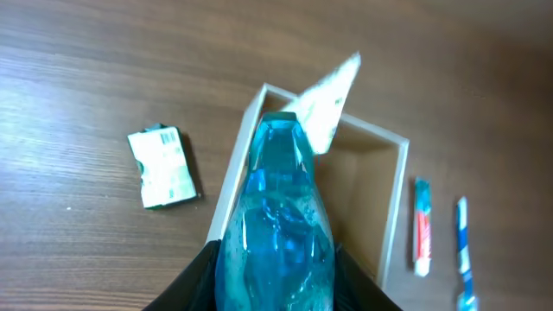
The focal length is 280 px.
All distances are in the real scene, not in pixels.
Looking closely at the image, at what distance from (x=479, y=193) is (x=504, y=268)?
134 mm

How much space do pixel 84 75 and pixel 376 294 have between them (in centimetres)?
39.1

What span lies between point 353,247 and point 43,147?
0.389m

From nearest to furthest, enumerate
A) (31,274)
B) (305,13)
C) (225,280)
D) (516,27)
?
1. (225,280)
2. (31,274)
3. (305,13)
4. (516,27)

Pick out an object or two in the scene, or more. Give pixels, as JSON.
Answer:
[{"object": "clear blue bottle", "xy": [276, 199]}]

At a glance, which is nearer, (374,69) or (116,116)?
(116,116)

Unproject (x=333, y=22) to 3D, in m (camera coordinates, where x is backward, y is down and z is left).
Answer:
(-0.445, -0.212, -0.089)

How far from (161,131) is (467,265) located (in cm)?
51.0

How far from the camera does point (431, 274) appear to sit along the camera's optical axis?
1.441 ft

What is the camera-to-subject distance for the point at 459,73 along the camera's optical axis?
512 mm

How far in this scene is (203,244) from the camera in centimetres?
34.7

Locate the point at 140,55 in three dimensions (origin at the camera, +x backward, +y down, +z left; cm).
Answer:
(-35.4, -12.8, 17.3)

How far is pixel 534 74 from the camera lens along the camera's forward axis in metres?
0.574

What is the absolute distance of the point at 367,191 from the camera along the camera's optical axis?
376 mm

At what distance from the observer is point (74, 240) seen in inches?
12.10

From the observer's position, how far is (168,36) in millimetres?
367

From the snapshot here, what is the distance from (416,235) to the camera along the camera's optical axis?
0.430 metres

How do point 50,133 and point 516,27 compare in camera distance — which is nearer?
point 50,133
